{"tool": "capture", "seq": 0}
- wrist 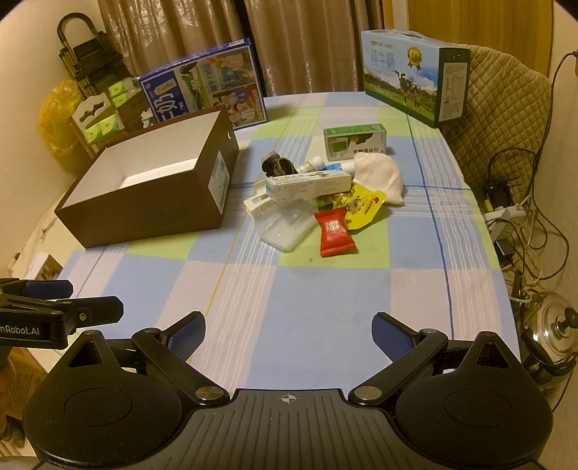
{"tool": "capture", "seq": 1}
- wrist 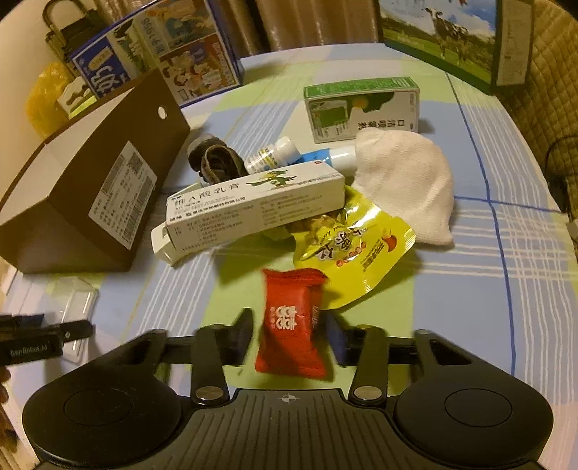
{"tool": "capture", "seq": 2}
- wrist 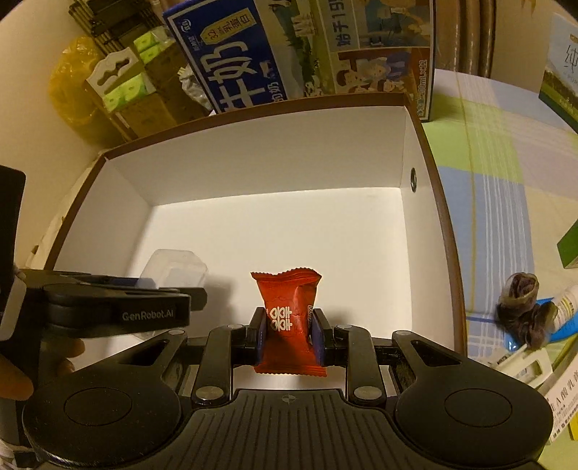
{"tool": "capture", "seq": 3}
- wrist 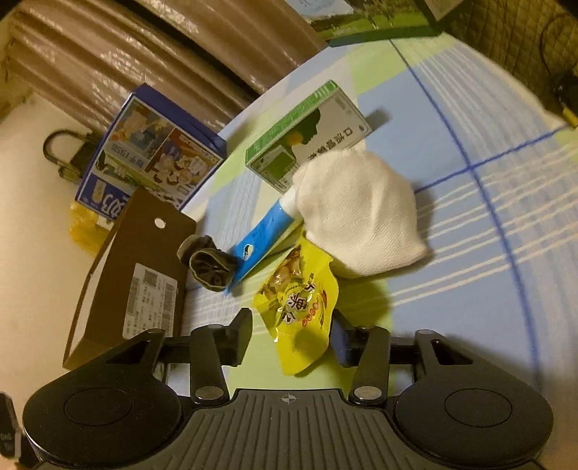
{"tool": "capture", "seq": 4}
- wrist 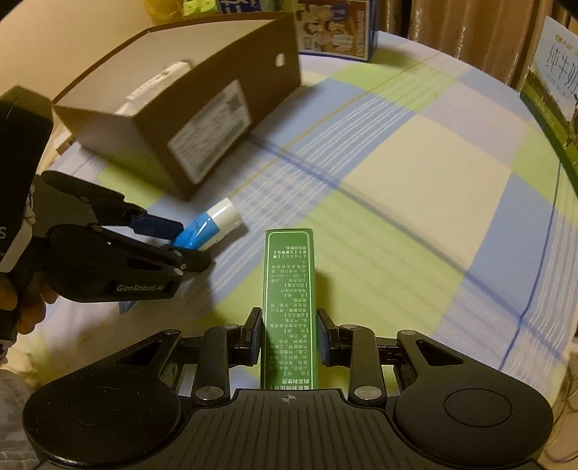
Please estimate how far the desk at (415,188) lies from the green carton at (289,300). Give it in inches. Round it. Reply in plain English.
The 3D distance between the desk at (415,188) and the green carton at (289,300) comes to 7 inches.

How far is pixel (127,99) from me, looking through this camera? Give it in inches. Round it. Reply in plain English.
In camera coordinates, pixel (127,99) has a depth of 15 inches.

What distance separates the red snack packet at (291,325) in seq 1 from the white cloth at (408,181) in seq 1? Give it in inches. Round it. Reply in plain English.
The Euclidean distance from the red snack packet at (291,325) in seq 1 to the white cloth at (408,181) in seq 1 measures 5 inches.

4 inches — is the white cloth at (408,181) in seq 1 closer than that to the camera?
no

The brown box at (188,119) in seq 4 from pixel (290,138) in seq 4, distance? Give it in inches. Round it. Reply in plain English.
In the real scene, the brown box at (188,119) in seq 4 and pixel (290,138) in seq 4 are separated by 5 inches, point to point.

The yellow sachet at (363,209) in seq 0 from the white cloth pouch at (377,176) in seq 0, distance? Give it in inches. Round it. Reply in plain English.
Straight-line distance, the yellow sachet at (363,209) in seq 0 to the white cloth pouch at (377,176) in seq 0: 2 inches.

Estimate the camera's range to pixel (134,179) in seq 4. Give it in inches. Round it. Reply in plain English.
The depth of pixel (134,179) in seq 4 is 12 inches.

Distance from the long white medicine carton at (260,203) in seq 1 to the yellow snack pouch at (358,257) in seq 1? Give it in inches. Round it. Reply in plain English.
Measured in 3D, the distance from the yellow snack pouch at (358,257) in seq 1 to the long white medicine carton at (260,203) in seq 1 is 3 inches.

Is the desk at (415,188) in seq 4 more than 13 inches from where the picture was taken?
no

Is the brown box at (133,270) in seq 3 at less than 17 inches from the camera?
yes

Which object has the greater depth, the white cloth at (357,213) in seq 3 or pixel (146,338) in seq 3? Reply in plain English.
When the white cloth at (357,213) in seq 3 and pixel (146,338) in seq 3 are compared by camera distance, the farther is the white cloth at (357,213) in seq 3.

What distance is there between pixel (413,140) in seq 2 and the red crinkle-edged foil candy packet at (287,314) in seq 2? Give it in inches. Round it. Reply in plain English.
A straight line from pixel (413,140) in seq 2 to the red crinkle-edged foil candy packet at (287,314) in seq 2 would be 6 inches long.

